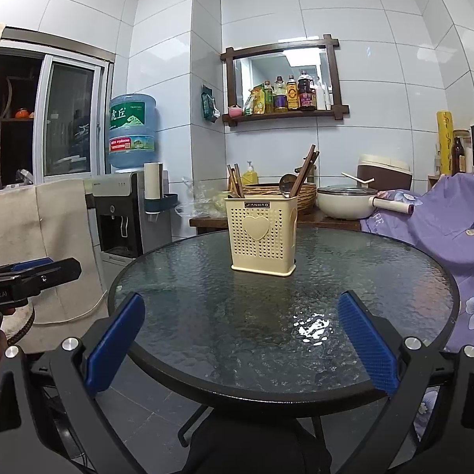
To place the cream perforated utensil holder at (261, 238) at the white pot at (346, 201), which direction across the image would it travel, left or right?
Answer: right
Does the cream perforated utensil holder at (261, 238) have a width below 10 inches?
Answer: Yes.
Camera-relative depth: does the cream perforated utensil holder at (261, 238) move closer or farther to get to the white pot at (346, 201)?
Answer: farther
